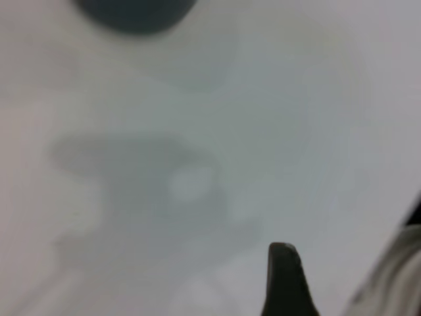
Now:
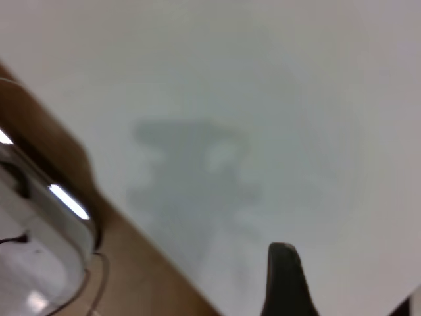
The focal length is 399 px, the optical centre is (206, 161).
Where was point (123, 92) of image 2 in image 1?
out of view
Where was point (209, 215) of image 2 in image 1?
out of view
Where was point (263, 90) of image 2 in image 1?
[41, 14]
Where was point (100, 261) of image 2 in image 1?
out of view
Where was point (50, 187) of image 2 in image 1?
out of view
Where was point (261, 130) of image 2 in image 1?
[47, 88]
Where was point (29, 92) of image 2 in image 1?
out of view
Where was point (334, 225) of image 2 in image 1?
[198, 240]
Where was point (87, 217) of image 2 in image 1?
out of view
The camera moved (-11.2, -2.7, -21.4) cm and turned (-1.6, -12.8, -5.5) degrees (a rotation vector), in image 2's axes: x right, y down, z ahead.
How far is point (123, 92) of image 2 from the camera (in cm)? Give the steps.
Same point in image 1: out of view, so can't triangulate
Estimated depth ~ 48.3 cm
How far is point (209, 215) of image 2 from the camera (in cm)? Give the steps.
Same point in image 1: out of view, so can't triangulate
Estimated depth ~ 51.8 cm
